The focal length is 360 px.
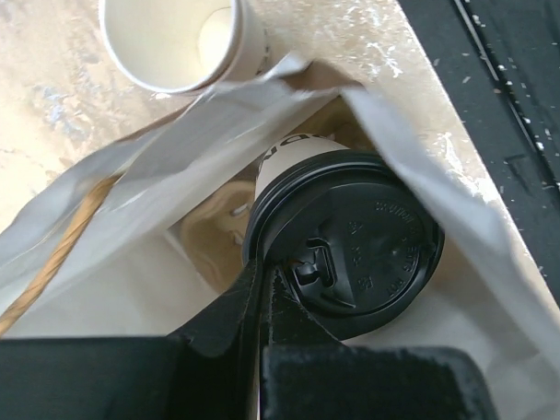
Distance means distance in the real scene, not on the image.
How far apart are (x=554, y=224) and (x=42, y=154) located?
527 mm

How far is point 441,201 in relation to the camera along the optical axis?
151mm

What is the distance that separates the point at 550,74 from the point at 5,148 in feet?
1.821

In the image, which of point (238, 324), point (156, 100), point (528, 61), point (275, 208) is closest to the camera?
point (238, 324)

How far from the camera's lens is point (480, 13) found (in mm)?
276

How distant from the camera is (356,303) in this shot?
15.9 centimetres

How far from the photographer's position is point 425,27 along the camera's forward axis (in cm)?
29.0

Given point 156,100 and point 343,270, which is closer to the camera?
point 343,270

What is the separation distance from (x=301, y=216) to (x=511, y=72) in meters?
0.253

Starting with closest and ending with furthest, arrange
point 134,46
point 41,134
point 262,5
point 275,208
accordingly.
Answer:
point 275,208 → point 134,46 → point 262,5 → point 41,134

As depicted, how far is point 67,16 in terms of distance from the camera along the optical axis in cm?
36.0

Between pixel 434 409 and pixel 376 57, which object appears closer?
pixel 434 409

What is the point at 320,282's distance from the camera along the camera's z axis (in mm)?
153

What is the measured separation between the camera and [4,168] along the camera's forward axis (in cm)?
42.9

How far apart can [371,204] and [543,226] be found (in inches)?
9.97

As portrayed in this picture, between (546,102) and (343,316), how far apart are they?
0.257m

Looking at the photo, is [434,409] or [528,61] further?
[528,61]

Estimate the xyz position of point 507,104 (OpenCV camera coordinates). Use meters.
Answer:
(0.188, -0.087, 0.291)

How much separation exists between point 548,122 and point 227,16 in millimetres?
279

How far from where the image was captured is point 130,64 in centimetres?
22.7

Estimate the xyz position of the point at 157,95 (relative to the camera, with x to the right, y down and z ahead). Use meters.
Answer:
(-0.123, -0.115, 0.360)

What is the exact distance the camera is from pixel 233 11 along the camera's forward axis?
0.202 m

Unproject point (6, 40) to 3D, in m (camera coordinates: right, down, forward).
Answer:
(-0.291, -0.180, 0.384)
